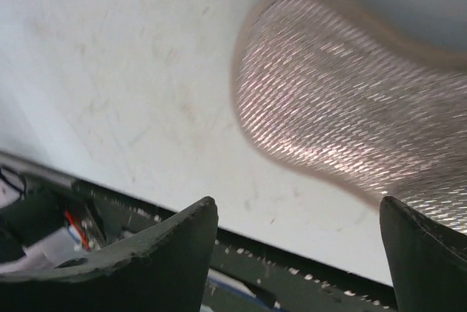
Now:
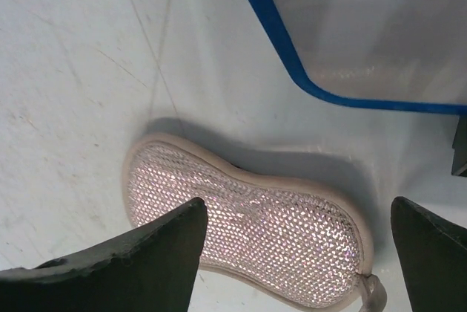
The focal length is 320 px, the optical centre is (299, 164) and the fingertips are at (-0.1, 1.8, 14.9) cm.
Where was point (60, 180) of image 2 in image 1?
[154, 60]
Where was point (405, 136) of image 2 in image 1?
out of view
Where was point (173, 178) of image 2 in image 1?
[305, 47]
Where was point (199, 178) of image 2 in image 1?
[343, 49]
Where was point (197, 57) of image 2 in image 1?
out of view
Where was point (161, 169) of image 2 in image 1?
[291, 35]
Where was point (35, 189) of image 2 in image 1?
[124, 68]
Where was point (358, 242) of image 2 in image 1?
out of view
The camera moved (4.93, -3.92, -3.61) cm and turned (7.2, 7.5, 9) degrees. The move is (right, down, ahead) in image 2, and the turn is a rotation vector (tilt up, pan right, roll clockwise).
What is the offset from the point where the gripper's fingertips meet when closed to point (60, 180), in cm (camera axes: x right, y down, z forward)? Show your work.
Same point in image 1: (154, 60)
Lens distortion: small
Without the rotation = (154, 60) rotated by (-7.2, -7.5, -9) degrees = (93, 125)
Shift in y = 125 - 180 = -55 px
Pixels from centre = 125 - 164 = -39 px
Depth = (focal length * move down - pixels from centre * move ahead) / shift = (320 * (-3.92) - (-39) * (-3.61)) / (-55) = (-1254.4 - 140.79) / (-55) = -1395.19 / (-55) = 25.4 cm
Right of the camera: about -19.3 cm
Down from the camera: about 1.3 cm
Offset = (right, down, depth) - fingertips = (-19.3, 1.3, 25.4) - (-0.1, 1.8, 14.9) = (-19.2, -0.5, 10.5) cm
If I closed now, would that point be between the fingertips? no
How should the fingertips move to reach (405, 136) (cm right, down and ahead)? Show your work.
Same point in image 1: out of view, so can't triangulate
Depth by eye: about 14.1 cm
Right of the camera = (x - centre x) * depth / focal length = (405 - 299) * 14.1 / 320 = 4.7 cm
Down from the camera = (y - centre y) * depth / focal length = (136 - 164) * 14.1 / 320 = -1.2 cm
Offset = (right, down, depth) - fingertips = (4.7, -1.2, 14.1) - (-0.1, 1.8, 14.9) = (4.8, -3.0, -0.8) cm
If I closed now, would that point be between the fingertips? no
